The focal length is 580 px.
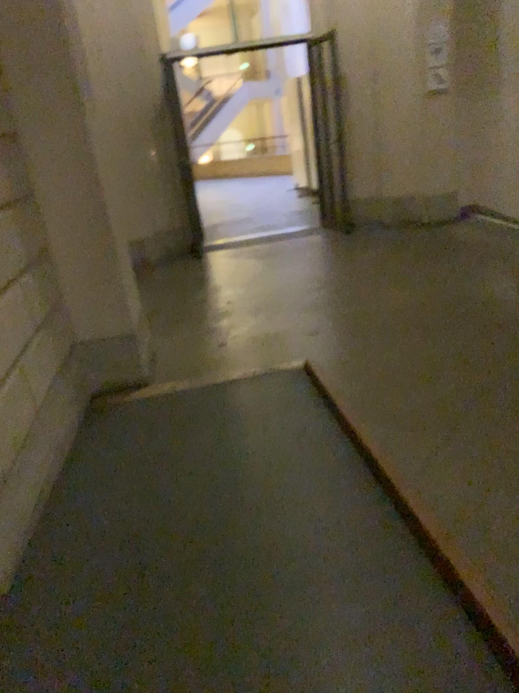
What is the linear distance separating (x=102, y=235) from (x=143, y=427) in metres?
1.09

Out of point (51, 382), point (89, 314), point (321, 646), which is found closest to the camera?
point (321, 646)

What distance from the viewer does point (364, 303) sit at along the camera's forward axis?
4.27 metres

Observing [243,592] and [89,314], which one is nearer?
[243,592]

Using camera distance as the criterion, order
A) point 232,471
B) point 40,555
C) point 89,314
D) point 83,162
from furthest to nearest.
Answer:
point 89,314, point 83,162, point 232,471, point 40,555

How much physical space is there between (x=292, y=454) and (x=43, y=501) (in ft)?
3.15

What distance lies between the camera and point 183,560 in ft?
5.71

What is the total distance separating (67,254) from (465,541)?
93.9 inches

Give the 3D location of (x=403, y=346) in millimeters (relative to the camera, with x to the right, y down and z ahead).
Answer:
(856, 45, 3441)

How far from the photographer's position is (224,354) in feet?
12.2

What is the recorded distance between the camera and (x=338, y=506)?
6.25 ft

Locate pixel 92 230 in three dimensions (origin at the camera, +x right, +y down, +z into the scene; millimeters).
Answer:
(-890, -581, 3105)

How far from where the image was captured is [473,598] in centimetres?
136

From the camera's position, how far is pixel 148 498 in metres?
2.13

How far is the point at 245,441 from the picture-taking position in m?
2.49

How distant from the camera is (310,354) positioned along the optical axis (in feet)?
11.5

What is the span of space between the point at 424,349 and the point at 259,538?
75.9 inches

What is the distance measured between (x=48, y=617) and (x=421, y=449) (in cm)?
153

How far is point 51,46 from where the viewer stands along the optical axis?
282 cm

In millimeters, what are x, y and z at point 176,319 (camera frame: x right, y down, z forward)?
(-639, -150, 4492)

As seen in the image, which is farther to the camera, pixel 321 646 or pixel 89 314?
pixel 89 314

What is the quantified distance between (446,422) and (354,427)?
18.4 inches
